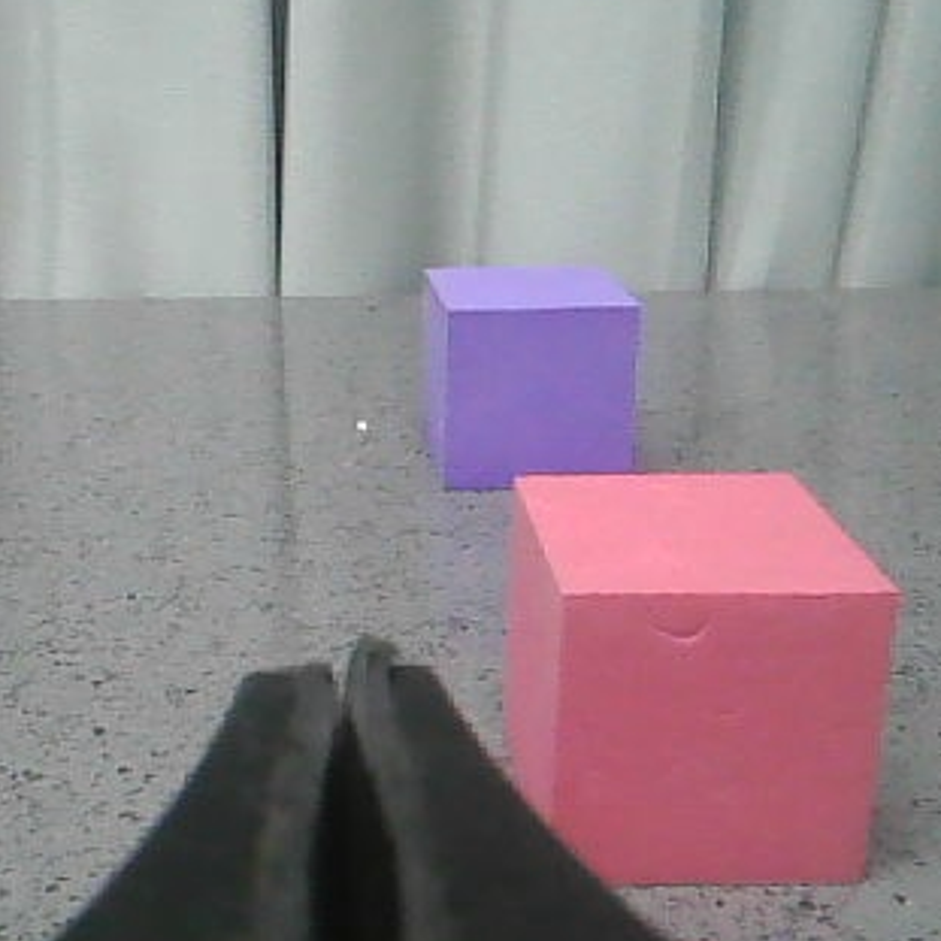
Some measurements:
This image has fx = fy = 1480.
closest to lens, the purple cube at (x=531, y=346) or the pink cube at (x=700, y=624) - the pink cube
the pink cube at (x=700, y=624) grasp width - 76mm
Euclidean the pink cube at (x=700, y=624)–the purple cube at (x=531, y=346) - 205mm
